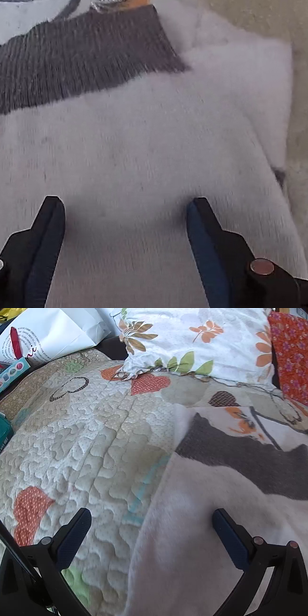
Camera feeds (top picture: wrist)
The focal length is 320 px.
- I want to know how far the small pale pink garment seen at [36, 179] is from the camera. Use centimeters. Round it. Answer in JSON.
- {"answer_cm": 14}
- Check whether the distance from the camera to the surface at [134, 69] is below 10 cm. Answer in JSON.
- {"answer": false}
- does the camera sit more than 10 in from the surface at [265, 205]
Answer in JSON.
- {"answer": false}
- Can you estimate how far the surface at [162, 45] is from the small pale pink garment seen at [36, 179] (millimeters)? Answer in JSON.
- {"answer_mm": 101}
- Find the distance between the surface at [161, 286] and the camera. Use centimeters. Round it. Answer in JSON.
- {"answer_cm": 12}
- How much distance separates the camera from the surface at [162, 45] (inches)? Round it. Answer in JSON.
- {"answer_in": 7}
